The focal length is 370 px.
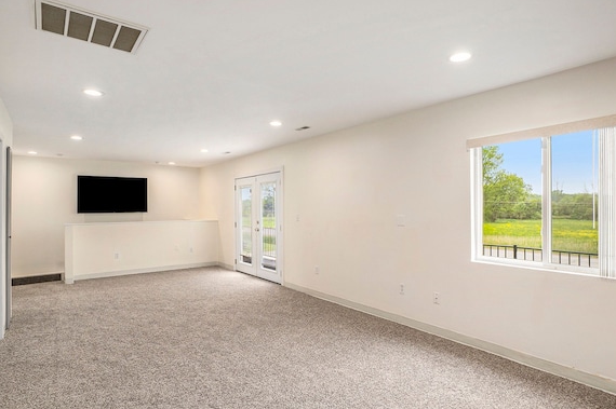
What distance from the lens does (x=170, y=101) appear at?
12.5 feet

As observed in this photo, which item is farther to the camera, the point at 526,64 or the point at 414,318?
the point at 414,318

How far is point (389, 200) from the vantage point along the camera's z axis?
4.52m

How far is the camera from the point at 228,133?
532 cm

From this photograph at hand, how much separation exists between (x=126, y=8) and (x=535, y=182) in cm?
349

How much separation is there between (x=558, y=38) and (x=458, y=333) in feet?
8.99

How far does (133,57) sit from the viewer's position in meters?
2.71

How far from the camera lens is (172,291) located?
19.8 feet

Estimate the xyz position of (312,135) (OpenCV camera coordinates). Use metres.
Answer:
(0.07, -1.06, 5.66)

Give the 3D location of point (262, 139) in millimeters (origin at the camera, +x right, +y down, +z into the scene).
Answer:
(-740, -1037, 5887)

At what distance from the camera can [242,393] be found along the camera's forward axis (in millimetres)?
2699

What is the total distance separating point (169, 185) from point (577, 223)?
826cm

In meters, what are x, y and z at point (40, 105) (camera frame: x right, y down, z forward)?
(-2.83, -1.05, 3.86)

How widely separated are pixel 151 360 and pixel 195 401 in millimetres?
939

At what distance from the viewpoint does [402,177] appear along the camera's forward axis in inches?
172

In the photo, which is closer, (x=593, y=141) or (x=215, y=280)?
(x=593, y=141)

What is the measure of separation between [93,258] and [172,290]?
2.27 m

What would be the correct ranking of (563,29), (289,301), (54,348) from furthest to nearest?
(289,301), (54,348), (563,29)

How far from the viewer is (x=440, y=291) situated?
12.9 ft

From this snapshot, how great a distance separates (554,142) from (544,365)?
1897mm

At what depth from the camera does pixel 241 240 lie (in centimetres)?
793

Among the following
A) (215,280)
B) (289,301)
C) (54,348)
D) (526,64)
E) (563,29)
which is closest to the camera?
(563,29)

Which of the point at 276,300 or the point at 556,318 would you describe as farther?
the point at 276,300
